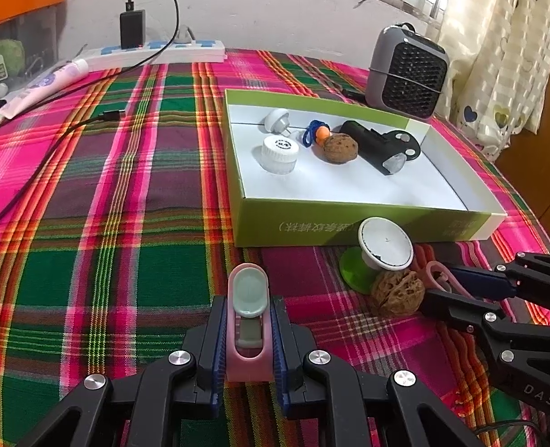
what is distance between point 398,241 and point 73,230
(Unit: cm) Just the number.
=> 18.9
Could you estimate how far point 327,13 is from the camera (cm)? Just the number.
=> 51.0
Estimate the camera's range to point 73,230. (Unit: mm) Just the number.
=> 137
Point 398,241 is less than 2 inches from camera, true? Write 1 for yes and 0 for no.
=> 0
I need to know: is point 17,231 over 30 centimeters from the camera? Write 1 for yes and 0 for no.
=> 0
